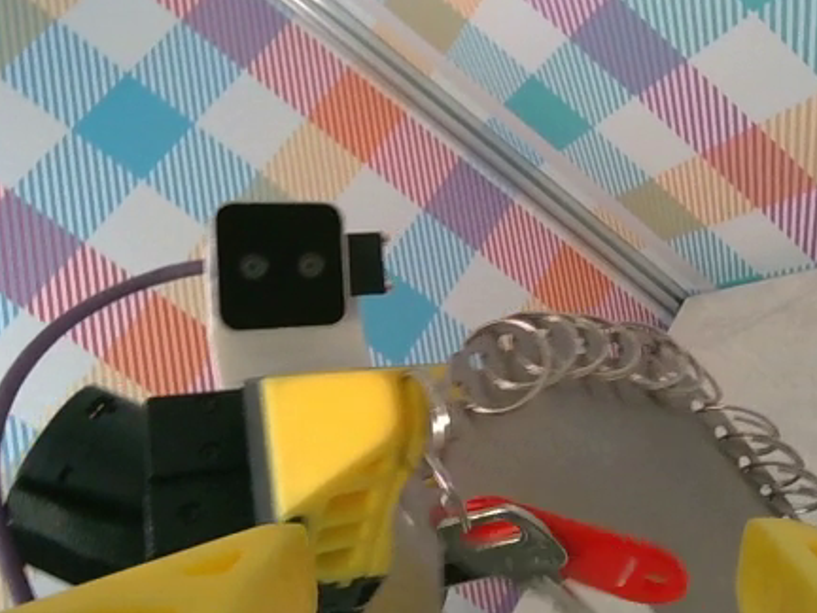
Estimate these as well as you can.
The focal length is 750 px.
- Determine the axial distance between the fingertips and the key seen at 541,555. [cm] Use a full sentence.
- Depth-wise, along the approach, the key seen at 541,555 lies in front of the fingers by 4.5 cm.
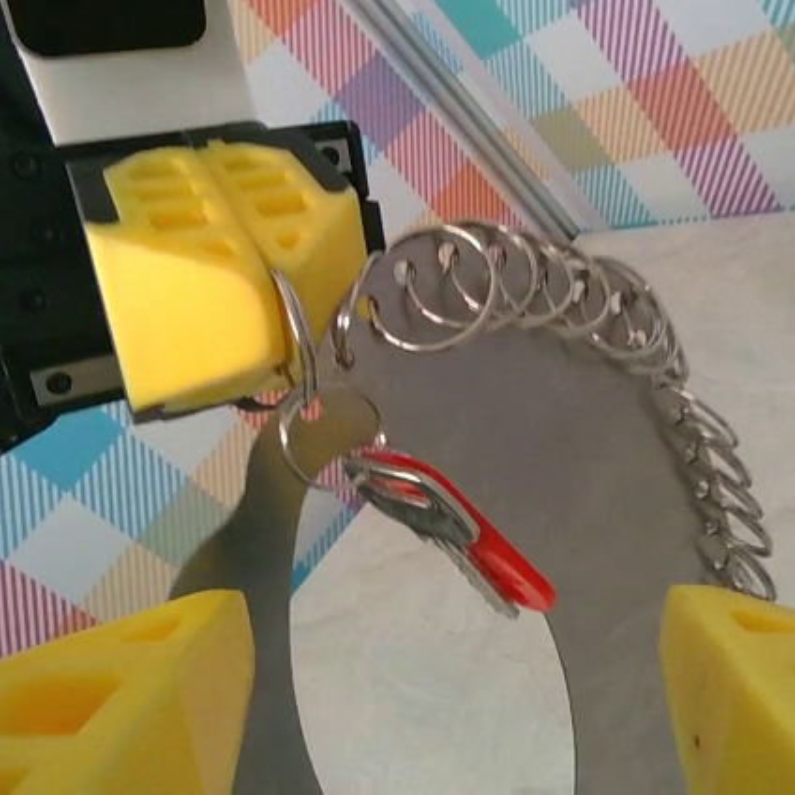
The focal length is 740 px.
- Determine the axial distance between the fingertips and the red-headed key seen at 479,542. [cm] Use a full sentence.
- Depth-wise, along the approach, the red-headed key seen at 479,542 lies in front of the fingers by 3.7 cm.
